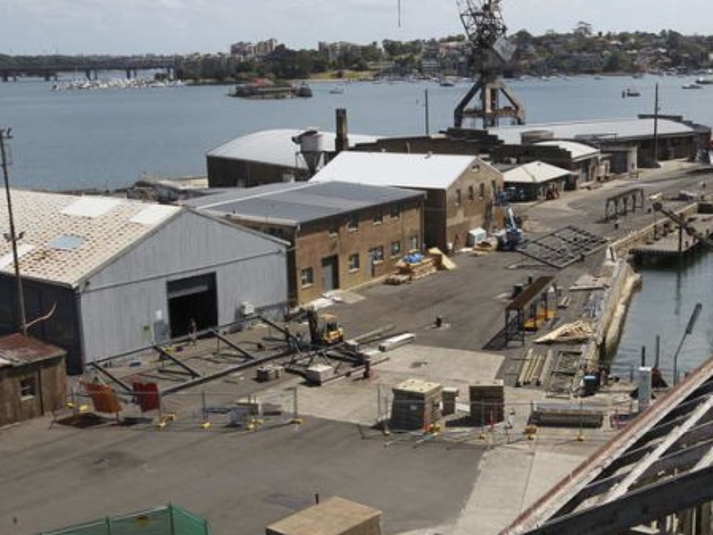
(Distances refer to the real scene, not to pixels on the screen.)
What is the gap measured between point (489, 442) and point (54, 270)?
55.0 feet

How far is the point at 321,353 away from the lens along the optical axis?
32087 mm

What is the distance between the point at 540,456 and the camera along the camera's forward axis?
23.2 meters

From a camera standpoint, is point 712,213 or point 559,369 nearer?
point 559,369

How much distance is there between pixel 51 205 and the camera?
38.4m

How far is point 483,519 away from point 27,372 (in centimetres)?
1463

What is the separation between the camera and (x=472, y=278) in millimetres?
44630

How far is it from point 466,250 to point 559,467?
2982 cm

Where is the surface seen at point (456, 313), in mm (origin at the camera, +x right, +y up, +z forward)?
(4116, -1894, 37948)

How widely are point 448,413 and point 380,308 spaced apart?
13.5 m

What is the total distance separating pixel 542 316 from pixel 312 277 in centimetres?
1064

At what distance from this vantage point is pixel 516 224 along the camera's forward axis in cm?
5532

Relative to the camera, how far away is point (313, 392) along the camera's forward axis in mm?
29000

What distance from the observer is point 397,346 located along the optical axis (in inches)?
1316

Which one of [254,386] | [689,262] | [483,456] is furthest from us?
[689,262]

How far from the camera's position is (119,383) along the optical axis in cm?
2954

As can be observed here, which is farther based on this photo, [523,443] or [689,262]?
[689,262]

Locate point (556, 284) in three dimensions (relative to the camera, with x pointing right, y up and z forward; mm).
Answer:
(9239, -807, 42395)

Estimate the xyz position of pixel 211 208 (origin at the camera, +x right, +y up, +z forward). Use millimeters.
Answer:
(-6696, 2729, 43356)

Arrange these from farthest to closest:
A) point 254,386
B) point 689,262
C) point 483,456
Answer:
point 689,262
point 254,386
point 483,456

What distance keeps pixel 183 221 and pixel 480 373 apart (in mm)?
12422

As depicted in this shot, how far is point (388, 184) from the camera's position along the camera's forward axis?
5230cm

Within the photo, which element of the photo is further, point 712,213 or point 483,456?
point 712,213
